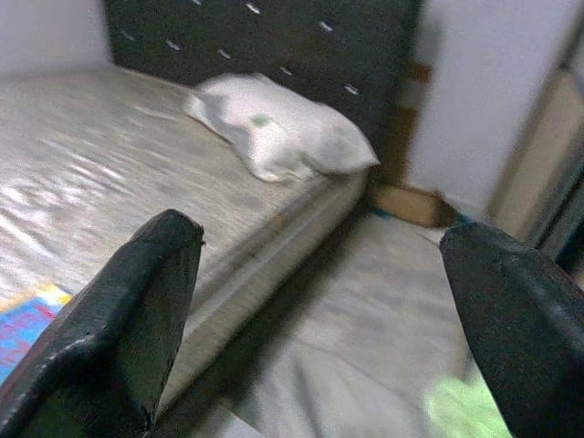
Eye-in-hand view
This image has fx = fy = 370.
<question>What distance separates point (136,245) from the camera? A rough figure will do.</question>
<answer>7 cm</answer>
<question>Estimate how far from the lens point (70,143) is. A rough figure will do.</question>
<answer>104 cm</answer>
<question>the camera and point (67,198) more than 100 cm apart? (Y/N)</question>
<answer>N</answer>
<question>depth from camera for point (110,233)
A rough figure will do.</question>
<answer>72 cm</answer>
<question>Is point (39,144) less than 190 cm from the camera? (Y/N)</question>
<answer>Y</answer>
